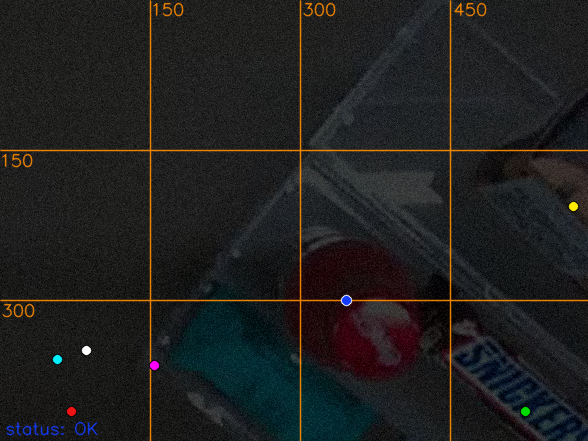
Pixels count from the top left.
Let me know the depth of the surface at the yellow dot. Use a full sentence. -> The surface at the yellow dot is at a depth of 11.1 inches.
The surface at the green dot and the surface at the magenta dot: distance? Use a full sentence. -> From the surface at the green dot to the surface at the magenta dot it is 8.6 inches.
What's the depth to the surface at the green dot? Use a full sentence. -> The camera is separated from the surface at the green dot by 16.5 inches.
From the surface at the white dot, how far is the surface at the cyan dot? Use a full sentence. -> The vector from the surface at the white dot to the surface at the cyan dot has a length of 0.7 inches.
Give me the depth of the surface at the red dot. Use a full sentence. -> The camera is separated from the surface at the red dot by 19.9 inches.
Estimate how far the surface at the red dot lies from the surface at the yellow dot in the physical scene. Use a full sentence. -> Between the surface at the yellow dot and the surface at the red dot, the distance is 13.5 inches.
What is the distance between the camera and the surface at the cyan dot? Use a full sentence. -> The camera is separated from the surface at the cyan dot by 19.9 inches.
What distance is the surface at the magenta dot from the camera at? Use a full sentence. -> Measured from the camera, the surface at the magenta dot is 20.0 inches away.
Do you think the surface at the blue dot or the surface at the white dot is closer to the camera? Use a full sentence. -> Comparing the surface at the blue dot and the surface at the white dot, the smaller distance from the camera belongs to the surface at the blue dot.
